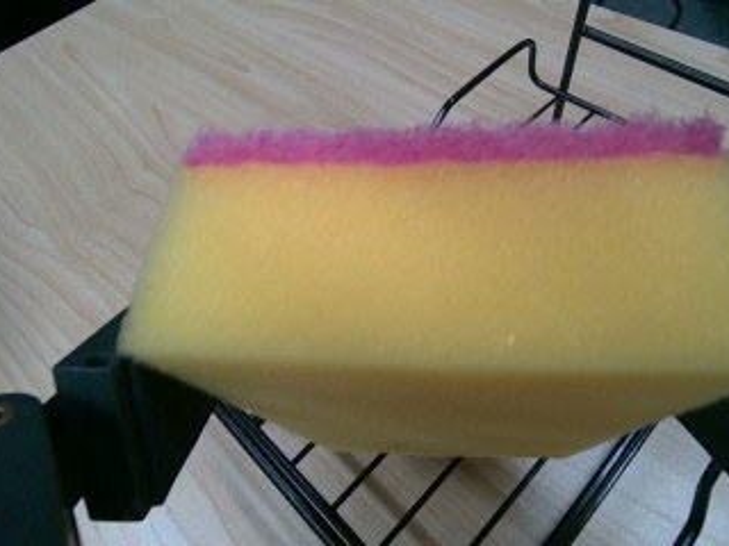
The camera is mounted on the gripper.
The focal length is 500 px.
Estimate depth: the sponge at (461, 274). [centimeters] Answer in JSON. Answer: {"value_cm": 4.7}
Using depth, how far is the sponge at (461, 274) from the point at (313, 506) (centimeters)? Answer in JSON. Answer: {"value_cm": 11.2}
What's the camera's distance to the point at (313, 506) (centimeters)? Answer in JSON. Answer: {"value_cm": 13.6}
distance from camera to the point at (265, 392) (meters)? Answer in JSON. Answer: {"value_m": 0.061}
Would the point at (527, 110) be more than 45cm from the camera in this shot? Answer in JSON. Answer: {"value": false}
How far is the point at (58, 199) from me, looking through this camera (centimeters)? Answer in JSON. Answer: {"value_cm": 28.6}
